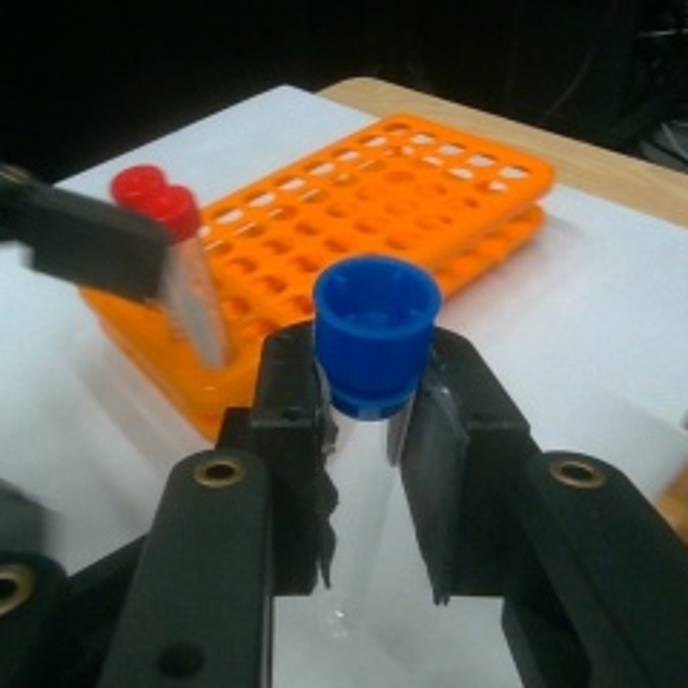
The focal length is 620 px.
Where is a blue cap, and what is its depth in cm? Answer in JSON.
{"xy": [374, 293], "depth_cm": 7.7}
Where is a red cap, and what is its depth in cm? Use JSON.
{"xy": [141, 179], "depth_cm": 22.0}
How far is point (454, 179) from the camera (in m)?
0.349
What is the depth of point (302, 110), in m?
0.548
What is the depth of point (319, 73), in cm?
151.1
